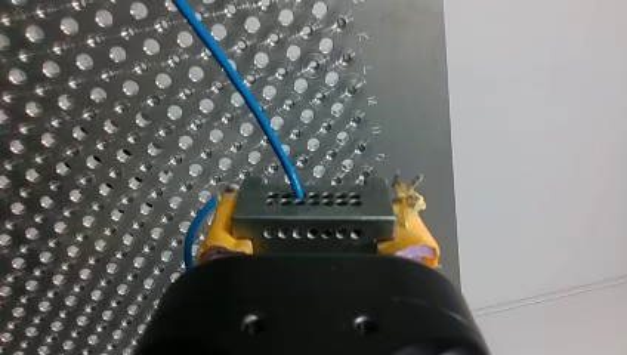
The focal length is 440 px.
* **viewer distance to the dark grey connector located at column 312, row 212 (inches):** 5.0
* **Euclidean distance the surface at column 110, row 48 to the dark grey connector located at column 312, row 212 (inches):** 8.9
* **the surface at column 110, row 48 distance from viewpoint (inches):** 11.1
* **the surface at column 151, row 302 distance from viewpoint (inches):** 13.5
